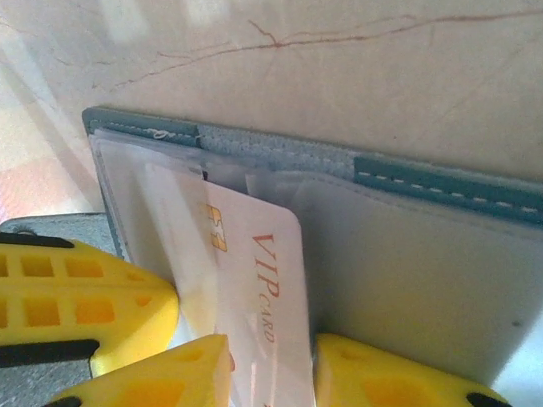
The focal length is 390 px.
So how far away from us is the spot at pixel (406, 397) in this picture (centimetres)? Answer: About 7.0cm.
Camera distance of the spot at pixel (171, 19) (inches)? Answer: Roughly 3.5in from the viewpoint.
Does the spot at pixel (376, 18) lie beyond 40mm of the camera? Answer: Yes
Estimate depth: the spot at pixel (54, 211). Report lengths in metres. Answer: It's about 0.202m away.
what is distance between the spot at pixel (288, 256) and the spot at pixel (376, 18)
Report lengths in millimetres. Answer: About 48mm apart.
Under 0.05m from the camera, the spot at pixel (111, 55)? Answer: No
